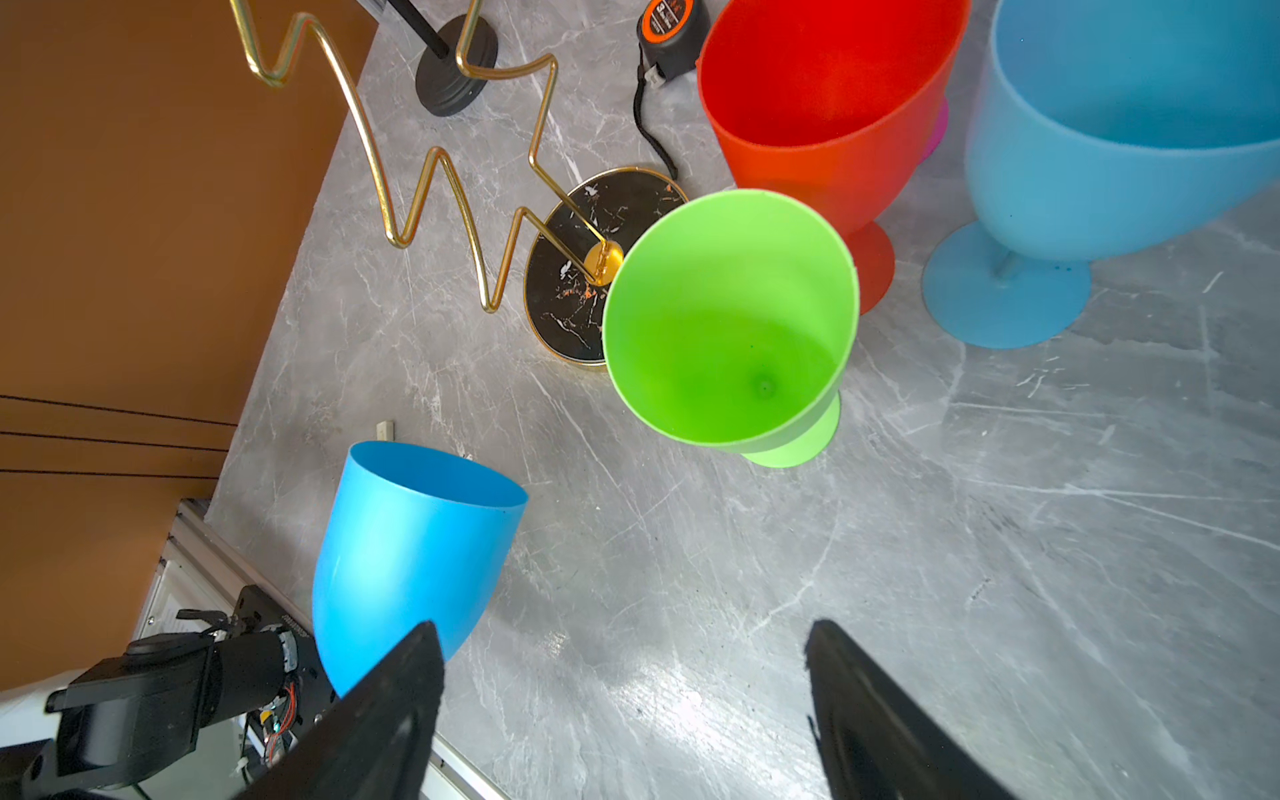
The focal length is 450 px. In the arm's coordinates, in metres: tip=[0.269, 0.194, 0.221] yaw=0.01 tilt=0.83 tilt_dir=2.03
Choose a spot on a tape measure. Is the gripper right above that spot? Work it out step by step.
Tape measure: pixel (668, 28)
Where the gripper would land: (775, 563)
Offset right in the image ≈ -0.044 m
Offset up in the image ≈ 0.370 m
Image right, in the arm's axes = (cos(yaw), sin(yaw)) = (cos(0.01), sin(0.01)) = (1.000, 0.010)
Image up, in the arm's axes = (-sin(yaw), cos(yaw)) = (-0.010, 1.000)
Move = offset right × image right + offset up × image up = -0.044 × (1.000, 0.010) + 0.370 × (-0.010, 1.000) = (-0.048, 0.370) m
Target = tip + move = (0.269, 0.194) + (-0.048, 0.370) = (0.221, 0.564) m
Length of the move = √((-0.048)² + 0.370²) = 0.373 m
Lined up (within 0.02 m)? 0.373 ≥ 0.02, so no
